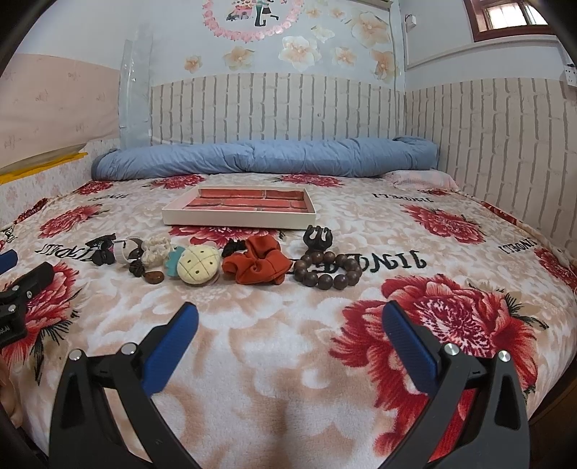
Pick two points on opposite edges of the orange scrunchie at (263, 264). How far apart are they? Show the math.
Actual size ~ 7.0 cm
Edge pixels: (238, 283), (280, 248)
Size in pixels = sqrt((280 - 238)**2 + (283 - 248)**2) = 55 px
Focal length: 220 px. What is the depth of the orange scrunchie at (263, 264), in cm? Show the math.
Distance = focal length * actual size / size in pixels = 220 * 7.0 / 55 = 28.0 cm
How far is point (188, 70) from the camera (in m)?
1.086
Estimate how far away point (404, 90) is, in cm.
123.1
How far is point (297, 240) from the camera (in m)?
0.415
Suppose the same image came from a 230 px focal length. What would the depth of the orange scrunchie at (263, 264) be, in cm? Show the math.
Distance = focal length * actual size / size in pixels = 230 * 7.0 / 55 = 29.3 cm
